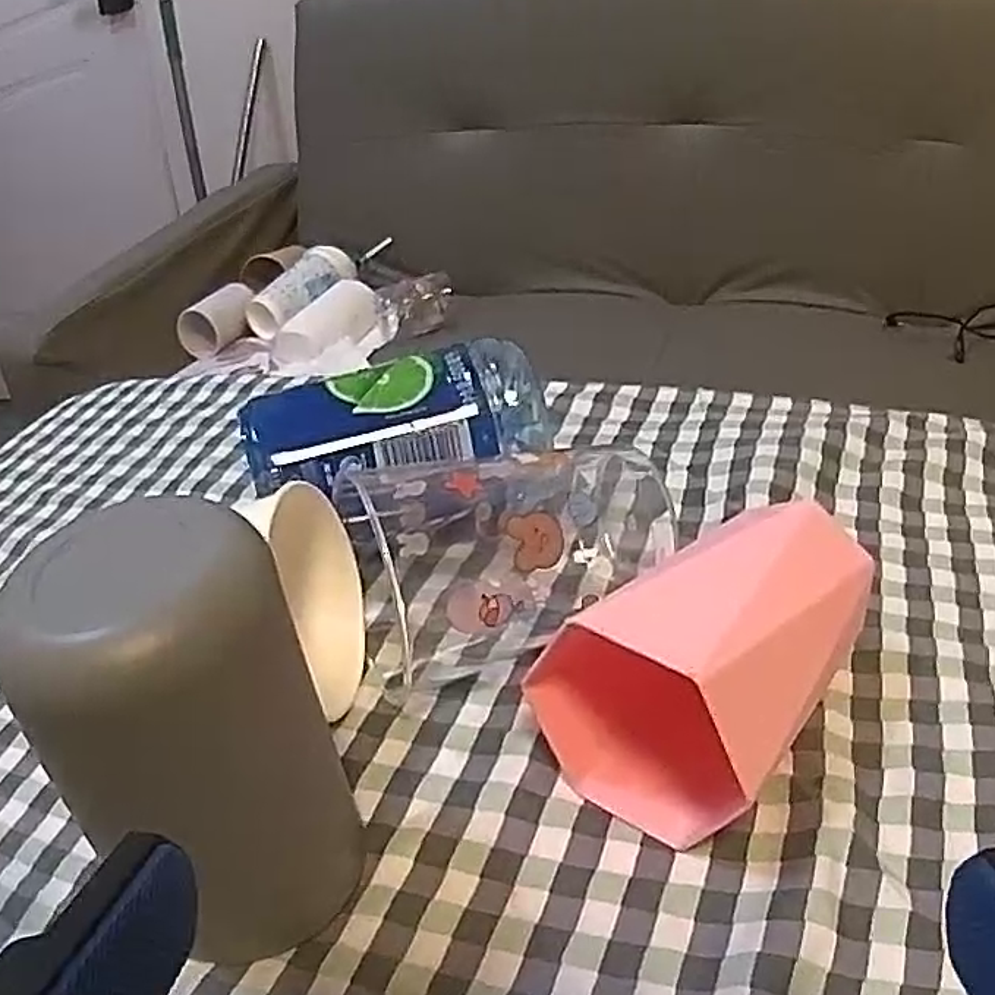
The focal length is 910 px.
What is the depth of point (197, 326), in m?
1.066
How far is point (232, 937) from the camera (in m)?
0.199
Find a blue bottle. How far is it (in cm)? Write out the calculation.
Location: (474, 396)
Endpoints: (243, 448), (541, 388)
Size in pixels = √((541 − 243)² + (448 − 388)²) = 304 px
Real size ≈ 10.8 cm
Depth = focal length × real size ÷ size in pixels = 910 × 10.8 ÷ 304 = 32.3 cm
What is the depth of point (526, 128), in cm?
107.8
